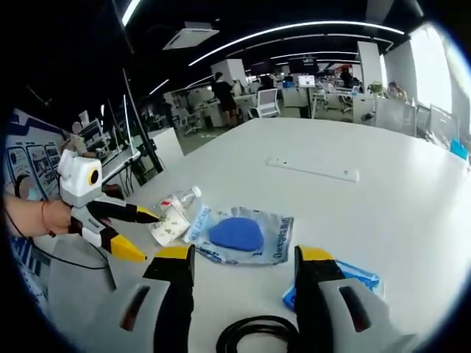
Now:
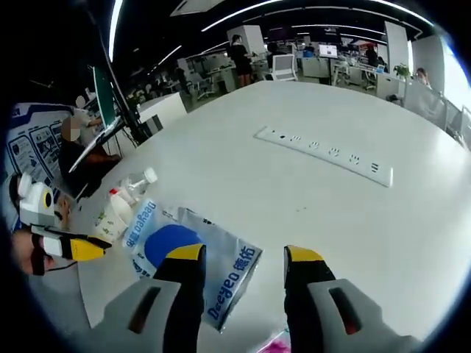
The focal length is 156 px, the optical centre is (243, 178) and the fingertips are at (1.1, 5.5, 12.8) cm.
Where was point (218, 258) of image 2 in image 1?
[268, 228]
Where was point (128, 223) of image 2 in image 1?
[190, 223]
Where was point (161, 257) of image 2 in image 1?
[228, 237]
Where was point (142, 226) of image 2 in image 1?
[201, 224]
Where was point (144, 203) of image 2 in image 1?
[201, 208]
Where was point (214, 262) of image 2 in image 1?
[268, 230]
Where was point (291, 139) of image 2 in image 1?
[291, 164]
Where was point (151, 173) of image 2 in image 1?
[197, 189]
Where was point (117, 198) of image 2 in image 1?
[175, 206]
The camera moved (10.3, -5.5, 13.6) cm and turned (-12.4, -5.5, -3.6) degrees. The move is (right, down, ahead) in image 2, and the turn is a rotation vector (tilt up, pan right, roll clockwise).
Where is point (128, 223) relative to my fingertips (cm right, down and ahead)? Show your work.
Same point in image 1: (190, 223)
Lens distortion: too large to triangulate
Estimated depth ≈ 20.1 cm
Right of the camera ≈ -19.3 cm
Down from the camera ≈ 7.6 cm
From the fingertips = (right, down, depth) − fingertips = (-19.3, 7.6, 20.1) − (1.1, 5.5, 12.8) = (-20.4, 2.1, 7.3) cm
Would the fingertips close on that exact spot? no
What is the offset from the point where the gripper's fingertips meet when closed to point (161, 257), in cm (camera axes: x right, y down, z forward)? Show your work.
Same point in image 1: (228, 237)
Lens distortion: too large to triangulate
Estimated depth ≈ 16.6 cm
Right of the camera ≈ -10.8 cm
Down from the camera ≈ 10.4 cm
From the fingertips = (right, down, depth) − fingertips = (-10.8, 10.4, 16.6) − (1.1, 5.5, 12.8) = (-11.9, 4.9, 3.8) cm
Would the fingertips close on that exact spot? no
